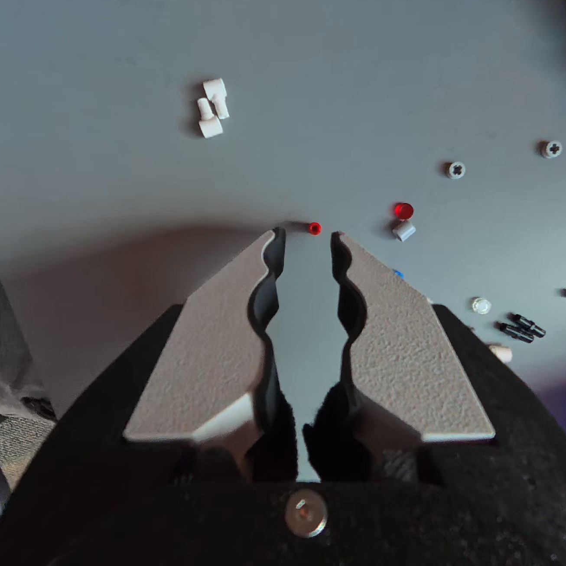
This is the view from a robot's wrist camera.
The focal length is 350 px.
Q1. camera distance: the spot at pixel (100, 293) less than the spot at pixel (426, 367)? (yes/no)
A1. No.

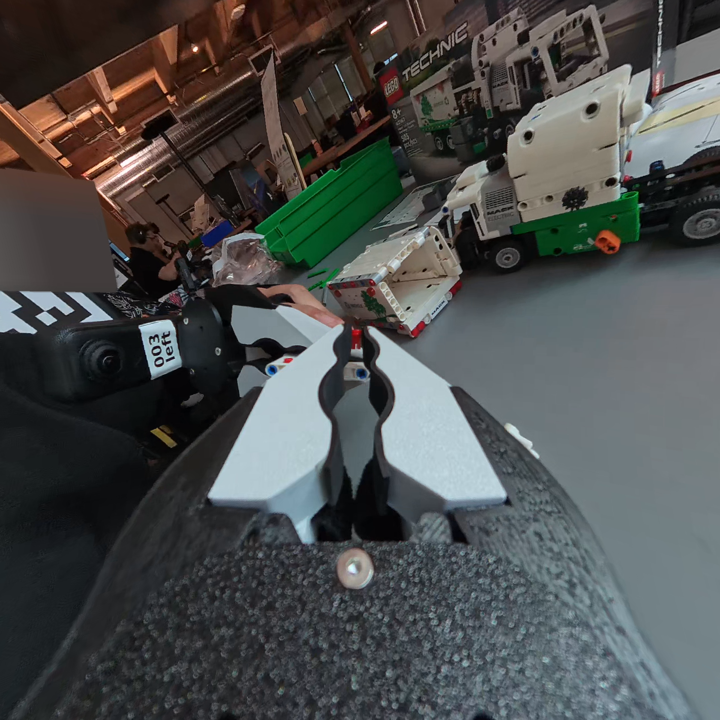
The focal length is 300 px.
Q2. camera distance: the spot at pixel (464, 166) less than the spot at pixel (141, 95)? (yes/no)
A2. Yes.

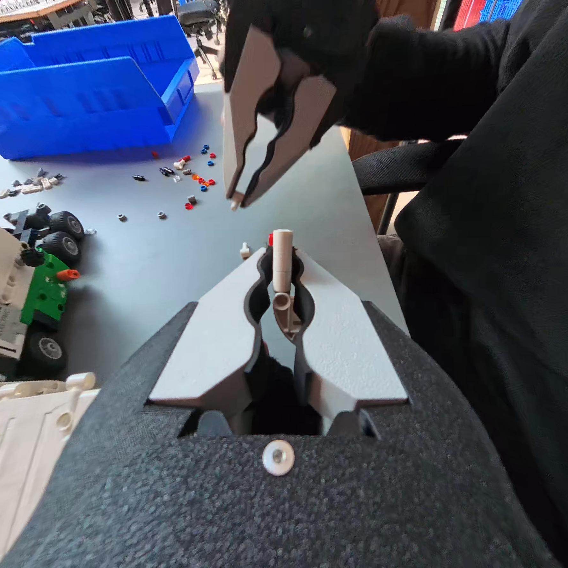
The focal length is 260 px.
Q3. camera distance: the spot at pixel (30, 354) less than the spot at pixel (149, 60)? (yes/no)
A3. Yes.

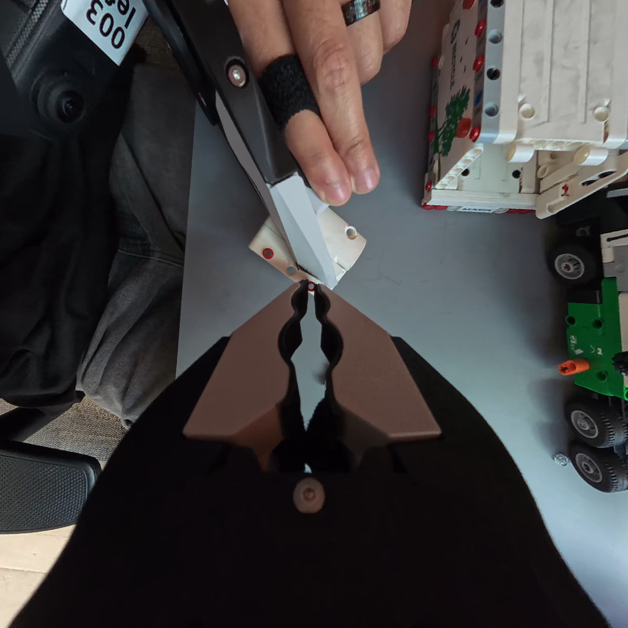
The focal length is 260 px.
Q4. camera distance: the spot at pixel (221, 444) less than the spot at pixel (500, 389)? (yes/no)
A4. Yes.

